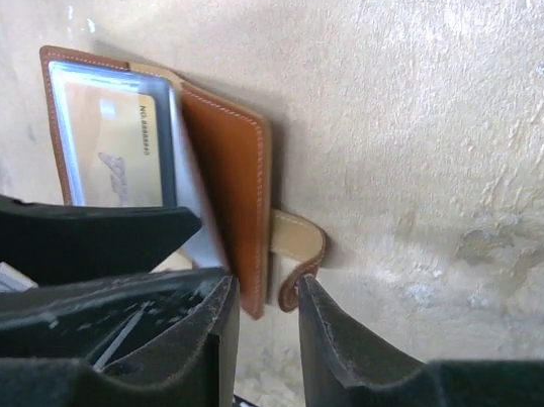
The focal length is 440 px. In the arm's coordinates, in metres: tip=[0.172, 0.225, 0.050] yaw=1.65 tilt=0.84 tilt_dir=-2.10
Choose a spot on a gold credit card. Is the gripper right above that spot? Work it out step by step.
Gold credit card: at (114, 116)
Where the gripper would land: (339, 244)
Gap right in the picture: about -0.122 m
Gap up in the picture: about 0.039 m
Picture right, in the arm's axes = (cos(yaw), sin(yaw)) = (cos(1.65), sin(1.65)) = (-0.079, 0.997)
Picture up, in the arm's axes = (-sin(yaw), cos(yaw)) = (-0.997, -0.079)
Move = gap right * picture right + gap up * picture up = -0.122 * (-0.079, 0.997) + 0.039 * (-0.997, -0.079) = (-0.029, -0.125) m
Target = tip + move = (0.172, 0.225) + (-0.029, -0.125) = (0.143, 0.100) m
Length of the move = sqrt((-0.029)^2 + (-0.125)^2) = 0.128 m
Lined up (within 0.02 m)? 0.128 >= 0.02, so no
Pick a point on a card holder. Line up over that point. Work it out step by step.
Card holder: at (228, 129)
Where the gripper would land: (339, 244)
Gap right in the picture: about -0.051 m
Gap up in the picture: about 0.040 m
Picture right, in the arm's axes = (cos(yaw), sin(yaw)) = (cos(1.65), sin(1.65)) = (-0.079, 0.997)
Picture up, in the arm's axes = (-sin(yaw), cos(yaw)) = (-0.997, -0.079)
Move = gap right * picture right + gap up * picture up = -0.051 * (-0.079, 0.997) + 0.040 * (-0.997, -0.079) = (-0.036, -0.054) m
Target = tip + move = (0.172, 0.225) + (-0.036, -0.054) = (0.136, 0.171) m
Length of the move = sqrt((-0.036)^2 + (-0.054)^2) = 0.065 m
Already lined up (within 0.02 m)? 0.065 >= 0.02, so no
